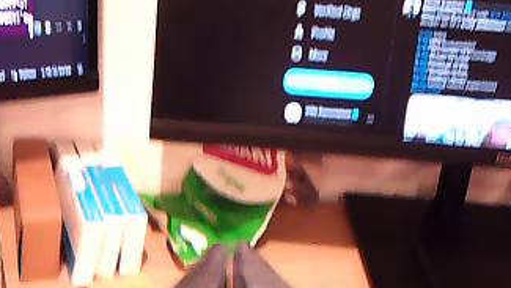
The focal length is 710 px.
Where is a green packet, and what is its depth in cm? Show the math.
Pixel: (231, 186)
Opposite edges: (167, 232), (284, 163)
Apparent size = √((284 − 167)² + (232 − 163)²) = 136 px
Real size ≈ 11.3 cm
Depth = focal length × real size / apparent size = 710 × 11.3 / 136 = 59.0 cm
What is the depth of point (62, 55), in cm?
56.7
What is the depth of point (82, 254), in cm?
53.2
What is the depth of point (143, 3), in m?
0.603
